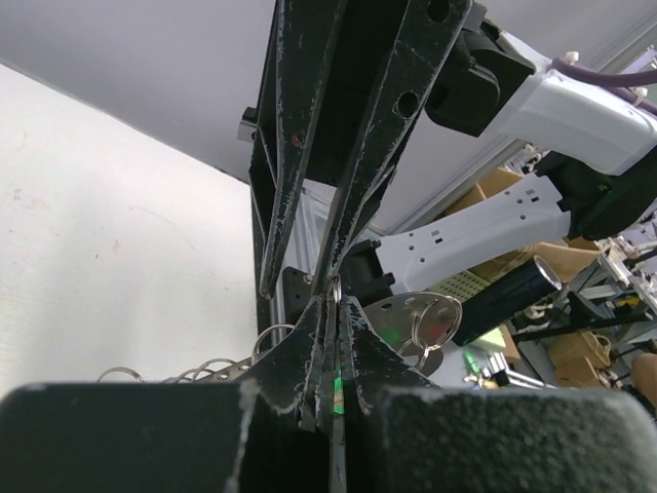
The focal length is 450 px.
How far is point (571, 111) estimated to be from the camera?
0.349 meters

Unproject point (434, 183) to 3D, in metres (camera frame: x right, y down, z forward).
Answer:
(0.192, -0.114, 0.803)

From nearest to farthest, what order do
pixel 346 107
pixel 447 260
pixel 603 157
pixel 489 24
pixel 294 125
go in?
pixel 294 125
pixel 346 107
pixel 489 24
pixel 603 157
pixel 447 260

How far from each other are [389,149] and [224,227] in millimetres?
449

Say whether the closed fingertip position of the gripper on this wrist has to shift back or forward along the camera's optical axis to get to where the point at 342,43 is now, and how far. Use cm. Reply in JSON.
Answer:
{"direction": "forward", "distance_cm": 2.9}

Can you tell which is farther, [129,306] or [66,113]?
[66,113]

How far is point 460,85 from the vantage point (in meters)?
0.259

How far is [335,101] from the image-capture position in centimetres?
19.4

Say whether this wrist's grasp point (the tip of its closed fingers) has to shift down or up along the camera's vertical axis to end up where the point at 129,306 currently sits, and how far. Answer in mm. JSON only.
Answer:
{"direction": "down", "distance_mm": 37}

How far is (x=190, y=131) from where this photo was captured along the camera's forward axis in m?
0.653

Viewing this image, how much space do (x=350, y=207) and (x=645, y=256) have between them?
4197mm

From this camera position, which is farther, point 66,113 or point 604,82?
point 66,113

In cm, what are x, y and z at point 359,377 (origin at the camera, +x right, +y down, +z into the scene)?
(0.6, 2.3, 7.9)

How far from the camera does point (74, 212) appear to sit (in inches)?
17.77

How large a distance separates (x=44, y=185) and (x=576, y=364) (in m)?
3.901

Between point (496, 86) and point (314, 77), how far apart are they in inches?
5.83

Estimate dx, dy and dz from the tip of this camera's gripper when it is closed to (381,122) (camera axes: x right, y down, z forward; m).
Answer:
(0.017, -0.066, 0.018)

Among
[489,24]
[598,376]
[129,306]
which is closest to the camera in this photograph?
[489,24]

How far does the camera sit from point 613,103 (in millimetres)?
363

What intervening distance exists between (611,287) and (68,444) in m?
4.009

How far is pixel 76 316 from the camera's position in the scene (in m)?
0.387

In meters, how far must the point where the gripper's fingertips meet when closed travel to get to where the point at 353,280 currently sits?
0.371

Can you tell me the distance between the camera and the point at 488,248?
46.7cm

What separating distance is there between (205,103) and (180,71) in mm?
53

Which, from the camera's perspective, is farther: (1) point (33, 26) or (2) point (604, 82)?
(1) point (33, 26)

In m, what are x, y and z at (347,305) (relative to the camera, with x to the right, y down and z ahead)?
(0.006, 0.017, 0.130)

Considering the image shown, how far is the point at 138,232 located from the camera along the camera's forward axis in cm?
48.9
